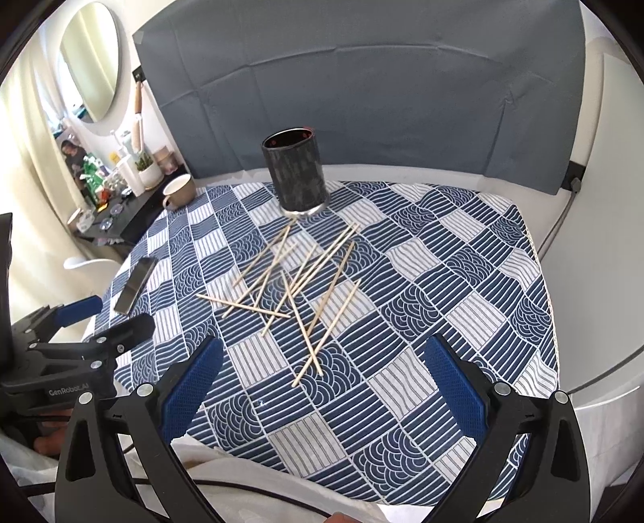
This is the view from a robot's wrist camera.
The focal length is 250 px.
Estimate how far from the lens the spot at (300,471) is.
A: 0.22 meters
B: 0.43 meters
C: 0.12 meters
A
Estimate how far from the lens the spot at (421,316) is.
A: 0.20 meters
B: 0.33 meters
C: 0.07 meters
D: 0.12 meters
B
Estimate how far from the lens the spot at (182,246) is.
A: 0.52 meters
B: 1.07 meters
A
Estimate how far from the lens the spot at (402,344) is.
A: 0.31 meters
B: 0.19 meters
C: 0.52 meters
A
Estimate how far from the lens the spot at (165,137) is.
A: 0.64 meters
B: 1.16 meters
A
